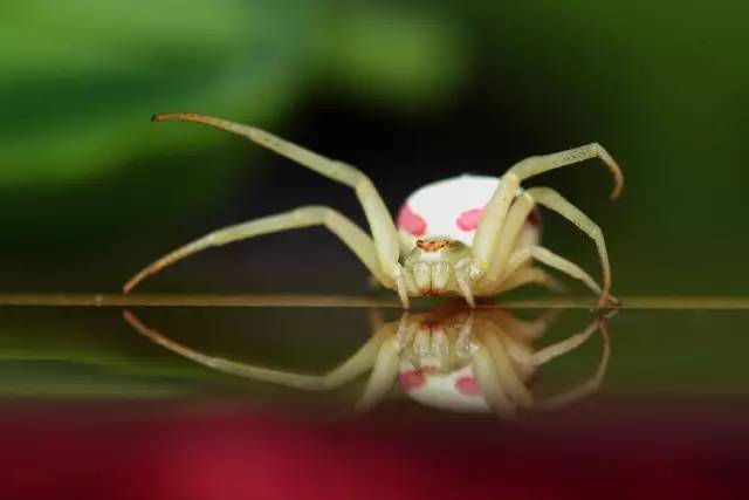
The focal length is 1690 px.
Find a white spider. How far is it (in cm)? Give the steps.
Position in the image: (437, 244)
Endpoints: (135, 275), (602, 237)
Apparent span = √((602 - 135)² + (275 - 237)²) = 469 px
Actual span ≈ 2.2 cm
Depth = focal length · actual span / apparent span = 1690 · 2.2 / 469 = 7.9 cm
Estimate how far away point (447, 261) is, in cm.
7.7
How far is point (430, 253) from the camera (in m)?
0.078
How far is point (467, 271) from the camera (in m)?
0.078
